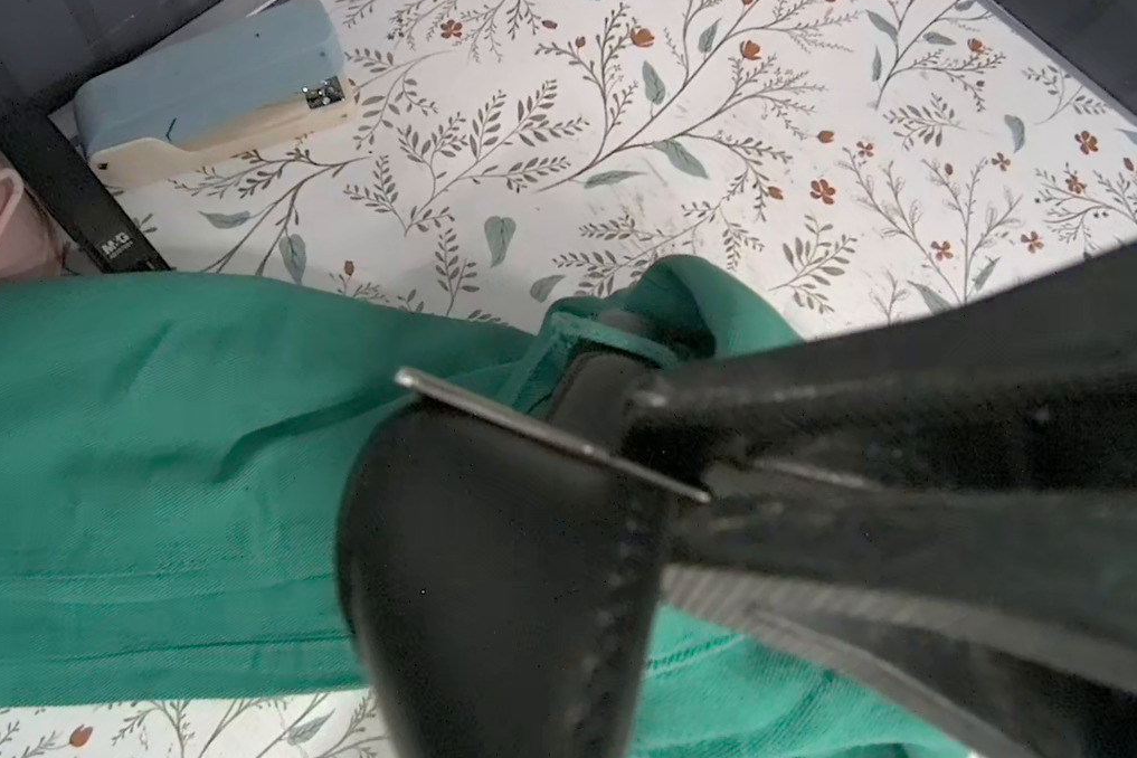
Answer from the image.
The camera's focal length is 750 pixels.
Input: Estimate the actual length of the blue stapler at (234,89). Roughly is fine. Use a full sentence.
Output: In the real world, the longest dimension of the blue stapler at (234,89) is about 143 millimeters.
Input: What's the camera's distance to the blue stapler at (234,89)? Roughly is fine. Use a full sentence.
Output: The camera is separated from the blue stapler at (234,89) by 403 millimeters.
